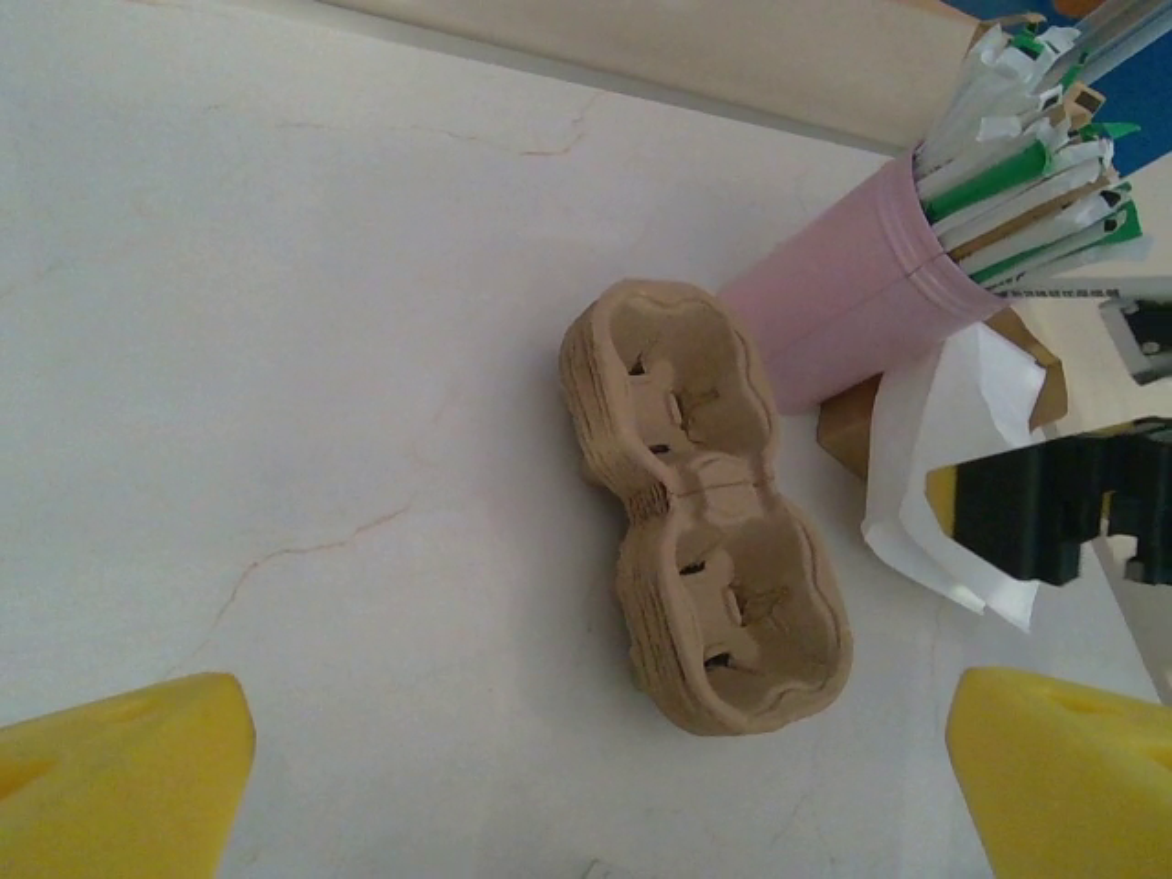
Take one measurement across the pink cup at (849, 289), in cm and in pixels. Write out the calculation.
True size ≈ 9.7 cm
Edge pixels: (809, 225), (896, 363)
Size in pixels = √((896 - 809)² + (363 - 225)²) = 163 px
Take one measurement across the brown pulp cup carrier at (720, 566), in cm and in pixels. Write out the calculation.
True size ≈ 21.0 cm
Edge pixels: (649, 283), (762, 732)
Size in pixels = √((762 - 649)² + (732 - 283)²) = 463 px
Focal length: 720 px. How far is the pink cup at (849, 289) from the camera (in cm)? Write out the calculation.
Distance from the camera = focal length · true size / size in pixels = 720 · 9.7 / 163 = 42.8 cm
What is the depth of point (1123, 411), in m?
0.681
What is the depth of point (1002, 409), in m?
0.591
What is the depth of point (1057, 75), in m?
0.307
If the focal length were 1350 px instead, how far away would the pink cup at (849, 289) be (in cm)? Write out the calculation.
Distance from the camera = focal length · true size / size in pixels = 1350 · 9.7 / 163 = 80.3 cm
